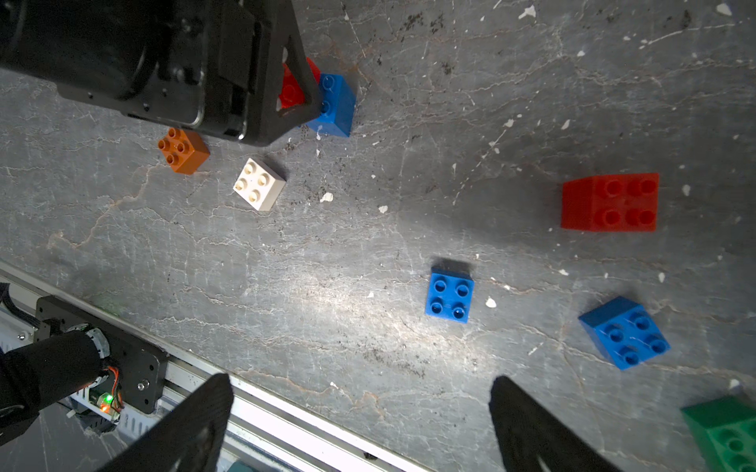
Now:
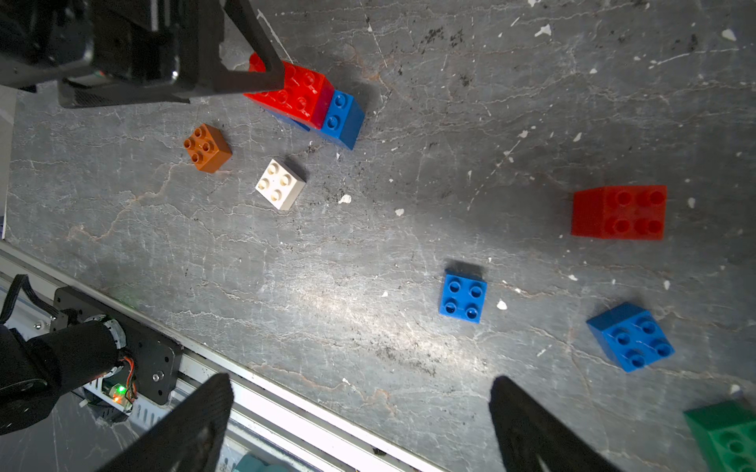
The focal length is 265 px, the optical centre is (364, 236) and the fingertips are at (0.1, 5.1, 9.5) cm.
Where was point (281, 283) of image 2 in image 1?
[264, 286]
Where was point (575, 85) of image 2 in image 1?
[562, 70]
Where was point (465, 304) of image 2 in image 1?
[452, 304]
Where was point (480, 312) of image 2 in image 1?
[468, 311]
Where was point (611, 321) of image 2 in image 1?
[603, 317]
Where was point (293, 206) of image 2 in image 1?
[273, 206]
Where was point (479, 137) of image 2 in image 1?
[463, 127]
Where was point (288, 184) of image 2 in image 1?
[266, 184]
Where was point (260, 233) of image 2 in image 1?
[241, 235]
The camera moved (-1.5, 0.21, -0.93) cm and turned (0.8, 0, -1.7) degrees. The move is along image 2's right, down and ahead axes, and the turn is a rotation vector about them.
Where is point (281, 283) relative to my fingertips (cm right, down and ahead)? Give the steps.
Match in image 1: (264, 286)
Lens distortion: small
Corrected for the turn = (264, 286) rotated by (-0.8, 0, 1.7) degrees = (262, 287)
Disparity in x = 262 - 281 = -19 px
Pixels from centre = 262 - 364 = -102 px
Depth = (focal length · move right - pixels from centre · move ahead) / disparity = (265 · (-1.5) - (-102) · (-0.93)) / (-19) = (-397.5 - 94.86) / (-19) = -492.36 / (-19) = 25.9 cm
Right of the camera ≈ -8.1 cm
Down from the camera ≈ 4.2 cm
From the fingertips = (right, down, depth) - fingertips = (-8.1, 4.2, 25.9) - (0.1, 5.1, 9.5) = (-8.2, -0.9, 16.4) cm
Is that point where the fingertips would close? no
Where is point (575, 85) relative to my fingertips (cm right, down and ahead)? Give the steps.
Match in image 1: (562, 70)
Lens distortion: small
Corrected for the turn = (562, 70) rotated by (-0.8, 0, 1.7) degrees = (565, 81)
Disparity in x = 565 - 575 = -10 px
Pixels from centre = 565 - 364 = 201 px
Depth = (focal length · move right - pixels from centre · move ahead) / disparity = (265 · (-1.5) - 201 · (-0.93)) / (-10) = (-397.5 - (-186.93)) / (-10) = -210.57 / (-10) = 21.1 cm
Right of the camera ≈ 16.9 cm
Down from the camera ≈ -11.2 cm
From the fingertips = (right, down, depth) - fingertips = (16.9, -11.2, 21.1) - (0.1, 5.1, 9.5) = (16.8, -16.3, 11.6) cm
Is that point where the fingertips would close? no
